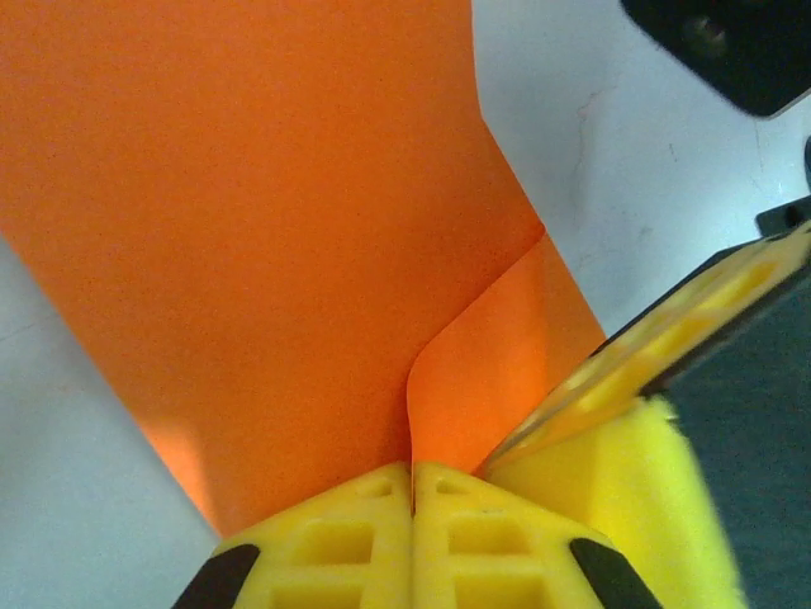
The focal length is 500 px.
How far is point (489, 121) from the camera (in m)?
0.124
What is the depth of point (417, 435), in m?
0.101
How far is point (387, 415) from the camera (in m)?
0.098
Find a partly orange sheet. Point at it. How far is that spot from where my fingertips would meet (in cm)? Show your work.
Where the fingertips would meet: at (414, 489), depth ≈ 9.4 cm
Partly orange sheet: at (257, 196), depth ≈ 9.2 cm
Forward = object depth - fingertip depth = 9.2 - 9.4 = -0.2 cm
Right of the fingertips ≈ -2.9 cm
Down from the fingertips ≈ -5.5 cm
Straight-line distance = √(forward² + right² + down²) = √((-0.2)² + (-2.9)² + (-5.5)²) = 6.2 cm
